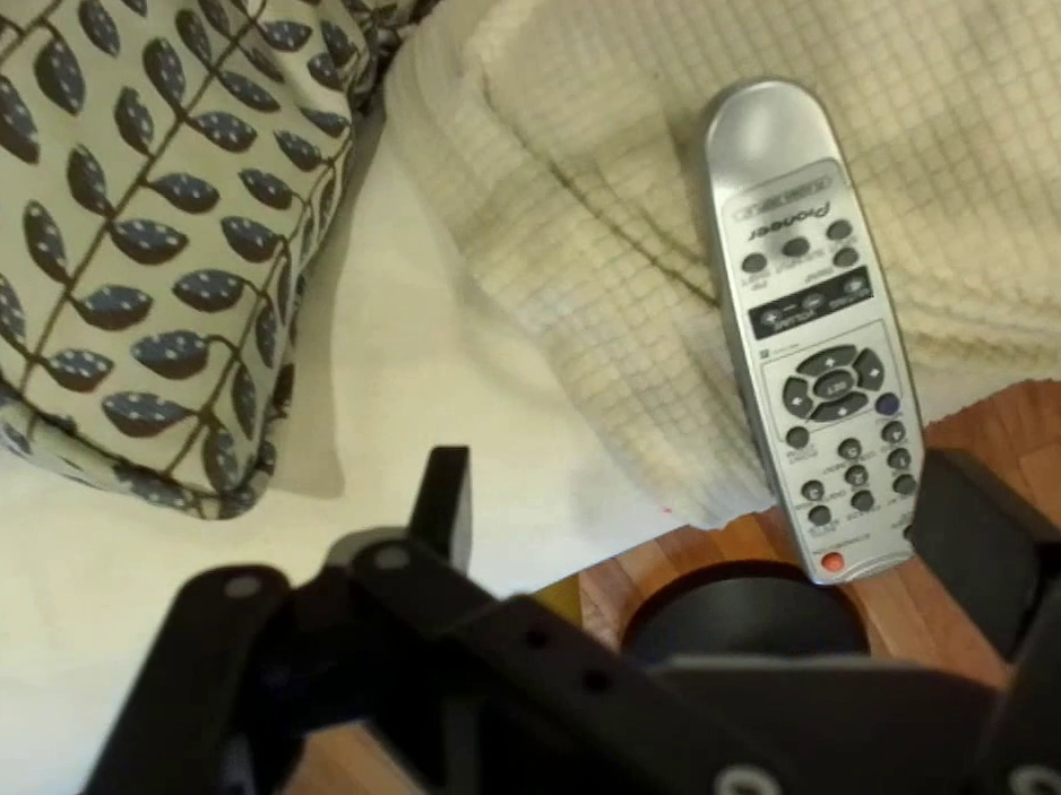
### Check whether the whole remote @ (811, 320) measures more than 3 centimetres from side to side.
Yes.

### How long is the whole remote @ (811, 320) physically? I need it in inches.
6.3 inches.

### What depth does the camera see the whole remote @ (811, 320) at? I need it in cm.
23.9 centimetres.

